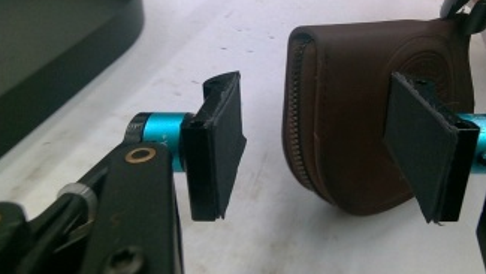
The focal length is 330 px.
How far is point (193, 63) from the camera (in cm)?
22.1
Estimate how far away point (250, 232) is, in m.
0.146
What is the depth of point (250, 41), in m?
0.252
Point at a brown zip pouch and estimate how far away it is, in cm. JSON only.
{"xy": [346, 57], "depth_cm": 12.7}
